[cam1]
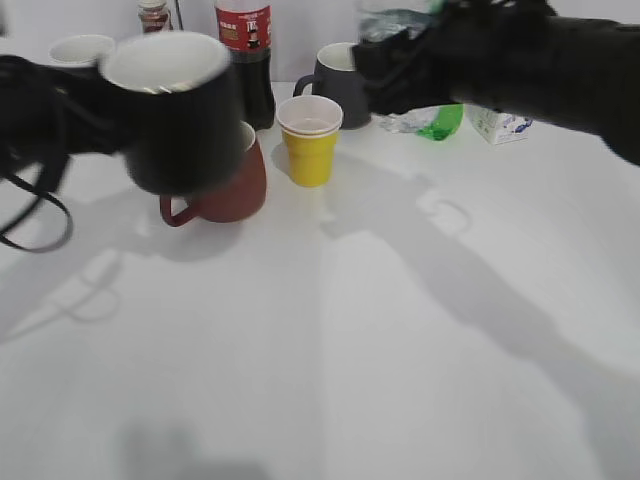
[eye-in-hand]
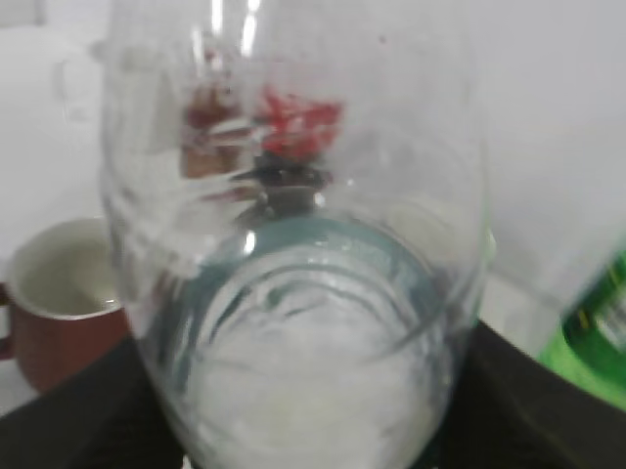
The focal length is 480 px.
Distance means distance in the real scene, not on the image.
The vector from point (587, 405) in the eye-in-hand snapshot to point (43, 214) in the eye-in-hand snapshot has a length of 0.399 meters.
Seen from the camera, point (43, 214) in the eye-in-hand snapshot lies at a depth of 0.378 meters.
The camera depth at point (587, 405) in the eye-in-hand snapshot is 0.068 meters.
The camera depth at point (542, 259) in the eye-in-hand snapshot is 0.412 meters.
